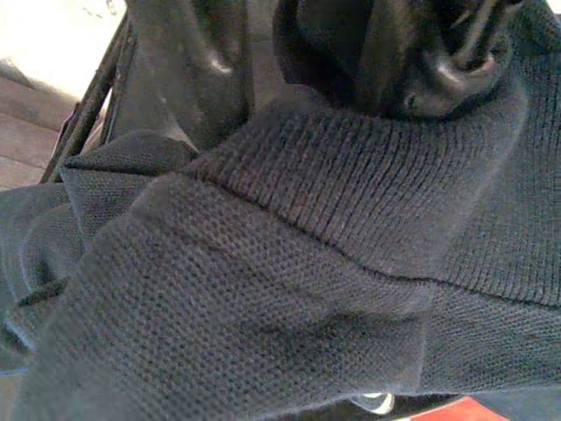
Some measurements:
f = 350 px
nearer the camera, the point at x=292, y=126 or the point at x=109, y=208: The point at x=292, y=126.
distance camera to the point at x=517, y=269: 7.5cm.
depth to the point at x=518, y=380: 7.8cm.
the point at x=513, y=381 range from camera: 7.8cm.
distance camera to the point at x=498, y=371: 7.8cm.
the point at x=189, y=345 camera distance: 5.5cm.
